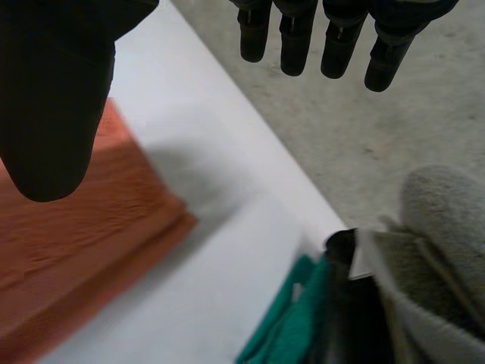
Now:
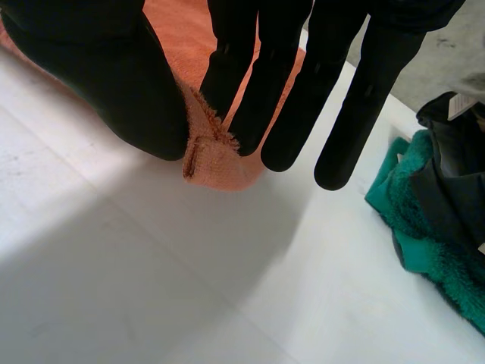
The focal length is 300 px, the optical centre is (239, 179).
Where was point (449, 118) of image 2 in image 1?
[350, 278]
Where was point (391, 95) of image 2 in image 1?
[314, 186]
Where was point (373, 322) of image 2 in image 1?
out of view
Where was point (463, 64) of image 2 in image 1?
[382, 177]
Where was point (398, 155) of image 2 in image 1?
[297, 286]
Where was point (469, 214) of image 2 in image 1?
out of view
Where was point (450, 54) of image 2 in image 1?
[372, 165]
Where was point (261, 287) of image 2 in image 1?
out of view
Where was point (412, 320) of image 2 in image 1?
out of view
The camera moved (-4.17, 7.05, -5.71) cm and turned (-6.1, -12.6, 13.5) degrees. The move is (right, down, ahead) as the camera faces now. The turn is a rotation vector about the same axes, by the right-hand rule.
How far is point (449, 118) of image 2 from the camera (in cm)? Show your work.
Same point in image 1: (350, 278)
Lens distortion: small
With the camera's turn undone = (350, 278) rotated by (6.1, 12.6, -13.5) degrees = (448, 214)
Parallax in y = 214 - 118 = 96 px
Pixels from centre = 214 - 179 = 35 px
Depth = (focal length × move down - pixels from centre × move ahead) / parallax = (300 × 7.05 - 35 × (-5.71)) / 96 = (2115 - (-199.85)) / 96 = 2314.85 / 96 = 24.1 cm
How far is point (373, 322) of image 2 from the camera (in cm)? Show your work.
Same point in image 1: out of view, so can't triangulate
Depth ≈ 16.1 cm
